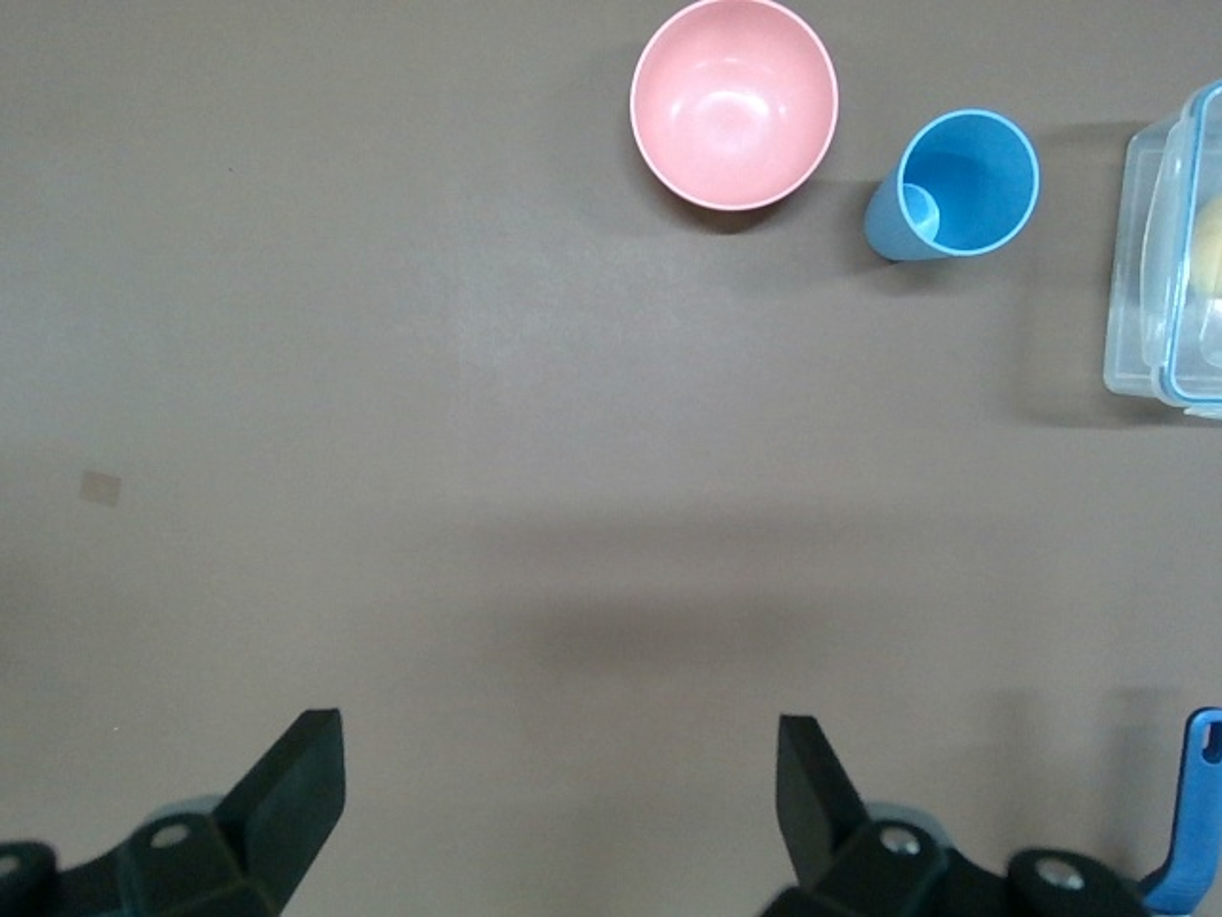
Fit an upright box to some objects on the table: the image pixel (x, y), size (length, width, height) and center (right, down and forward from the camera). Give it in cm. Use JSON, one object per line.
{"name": "blue cup", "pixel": [967, 182], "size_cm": [8.6, 8.1, 10.4], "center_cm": [21.2, -17.0, 48.6]}

